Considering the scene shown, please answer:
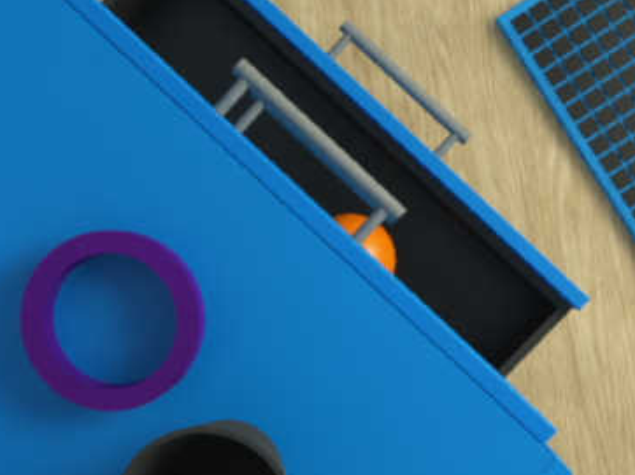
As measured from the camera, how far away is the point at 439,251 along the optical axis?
39.42 inches

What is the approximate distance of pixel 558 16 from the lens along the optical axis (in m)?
1.111

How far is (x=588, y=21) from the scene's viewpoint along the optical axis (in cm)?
111.0

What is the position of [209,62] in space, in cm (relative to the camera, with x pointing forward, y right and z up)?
(100.9, -9.2, 14.8)

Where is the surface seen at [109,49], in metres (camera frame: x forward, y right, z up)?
(0.671, -0.118, 0.106)

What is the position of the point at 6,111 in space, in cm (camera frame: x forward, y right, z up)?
(67.4, -17.8, 7.2)

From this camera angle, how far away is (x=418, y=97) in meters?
0.950

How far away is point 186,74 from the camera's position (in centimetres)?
101.0

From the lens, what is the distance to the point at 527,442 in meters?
0.661

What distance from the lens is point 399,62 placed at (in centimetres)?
113.4

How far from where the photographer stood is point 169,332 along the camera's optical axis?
0.670m

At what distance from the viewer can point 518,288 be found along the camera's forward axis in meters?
0.999
